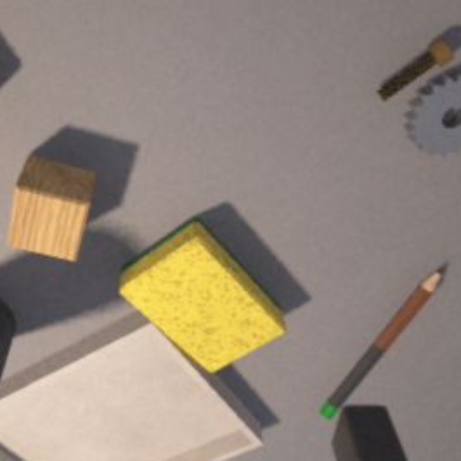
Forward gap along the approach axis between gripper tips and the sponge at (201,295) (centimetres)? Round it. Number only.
19
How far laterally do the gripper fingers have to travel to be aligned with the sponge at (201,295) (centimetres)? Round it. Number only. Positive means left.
-4
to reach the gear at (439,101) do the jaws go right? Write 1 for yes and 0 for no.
1
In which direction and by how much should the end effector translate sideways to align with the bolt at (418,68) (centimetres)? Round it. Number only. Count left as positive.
-15
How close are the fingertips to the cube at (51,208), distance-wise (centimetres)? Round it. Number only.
19
